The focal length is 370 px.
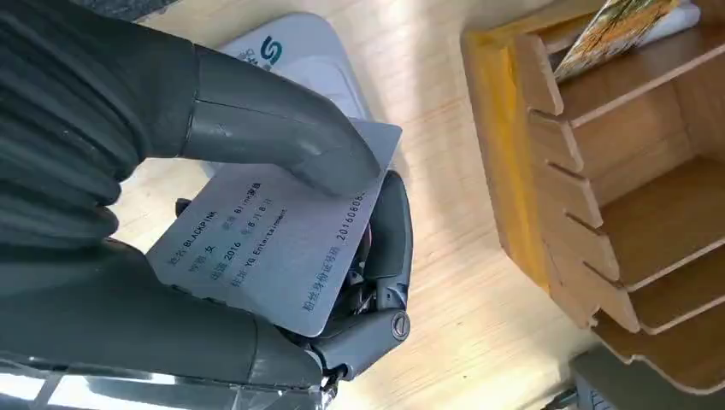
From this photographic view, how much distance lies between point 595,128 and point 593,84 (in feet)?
0.197

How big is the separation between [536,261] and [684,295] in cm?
7.7

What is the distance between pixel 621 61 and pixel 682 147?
9.4cm

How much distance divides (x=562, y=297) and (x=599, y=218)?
8.5 centimetres

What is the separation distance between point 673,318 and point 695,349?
0.96 inches

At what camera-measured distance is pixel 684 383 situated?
17.5 cm

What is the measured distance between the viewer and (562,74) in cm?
19.1

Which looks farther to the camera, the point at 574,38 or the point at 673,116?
the point at 673,116

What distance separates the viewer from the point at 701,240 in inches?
7.17

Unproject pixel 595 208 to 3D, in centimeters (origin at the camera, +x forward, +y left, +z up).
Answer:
(16.8, -10.6, -0.1)

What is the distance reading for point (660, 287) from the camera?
19.2 centimetres

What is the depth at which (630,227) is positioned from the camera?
0.210 metres

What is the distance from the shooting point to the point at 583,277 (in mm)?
198

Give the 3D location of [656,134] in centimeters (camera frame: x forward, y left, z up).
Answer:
(23.8, -19.0, 4.8)

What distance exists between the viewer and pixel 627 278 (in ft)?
0.589

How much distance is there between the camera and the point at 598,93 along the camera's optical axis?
174 mm

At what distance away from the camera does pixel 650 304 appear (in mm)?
187

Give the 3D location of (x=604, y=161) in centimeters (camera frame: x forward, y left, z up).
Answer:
(23.6, -15.5, 3.0)

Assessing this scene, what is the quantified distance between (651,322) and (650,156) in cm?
11.7
